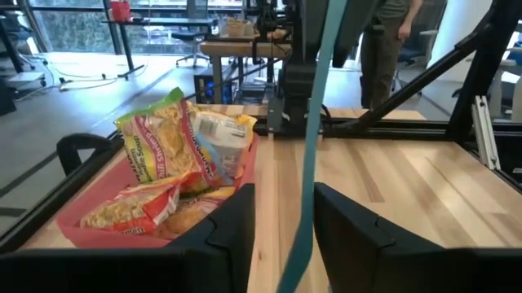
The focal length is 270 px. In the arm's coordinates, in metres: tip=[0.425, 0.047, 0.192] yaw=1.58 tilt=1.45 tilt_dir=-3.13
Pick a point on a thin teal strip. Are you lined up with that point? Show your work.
Thin teal strip: at (314, 122)
Spot straight below the gripper: below the picture
Gap right in the picture ≈ 0.009 m
Gap up in the picture ≈ 0.002 m
Picture right, in the arm's axes = (cos(yaw), sin(yaw)) = (cos(1.58), sin(1.58)) = (-0.009, 1.000)
Picture up, in the arm's axes = (-sin(yaw), cos(yaw)) = (-1.000, -0.009)
Move = gap right * picture right + gap up * picture up = 0.009 * (-0.009, 1.000) + 0.002 * (-1.000, -0.009) = (-0.002, 0.009) m
New position = tip + move = (0.425, 0.047) + (-0.002, 0.009) = (0.423, 0.056) m
Distance to move = sqrt((-0.002)^2 + 0.009^2) = 0.009 m
Lined up (within 0.02 m)? 0.009 < 0.02, so yes
